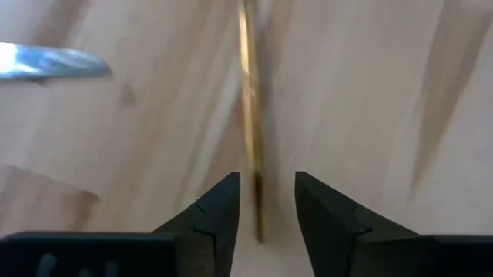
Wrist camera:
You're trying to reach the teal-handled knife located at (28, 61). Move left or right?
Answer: left
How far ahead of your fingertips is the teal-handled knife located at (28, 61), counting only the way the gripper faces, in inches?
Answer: ~1.1 in
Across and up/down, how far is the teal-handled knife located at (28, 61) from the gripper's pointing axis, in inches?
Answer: left 4.6 in, up 2.0 in
